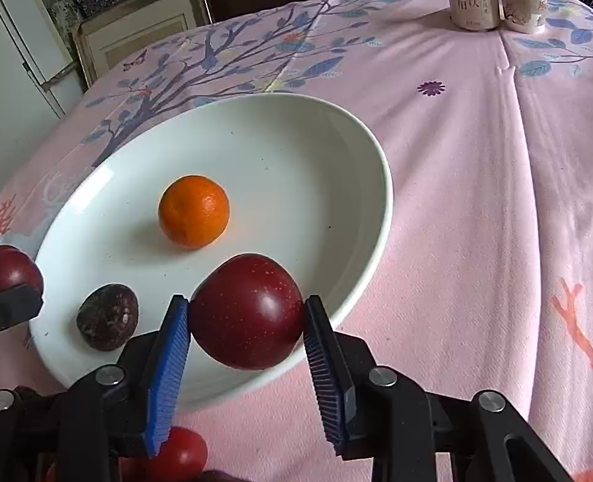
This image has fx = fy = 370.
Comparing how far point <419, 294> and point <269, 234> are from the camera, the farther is point <269, 234>.
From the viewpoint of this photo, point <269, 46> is 47.2 centimetres away.
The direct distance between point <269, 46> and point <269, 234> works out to 35.7 centimetres.
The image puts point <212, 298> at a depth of 10.9 centimetres.
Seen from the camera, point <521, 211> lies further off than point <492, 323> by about 3.4 centimetres.
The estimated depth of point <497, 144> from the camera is 23.5 centimetres.
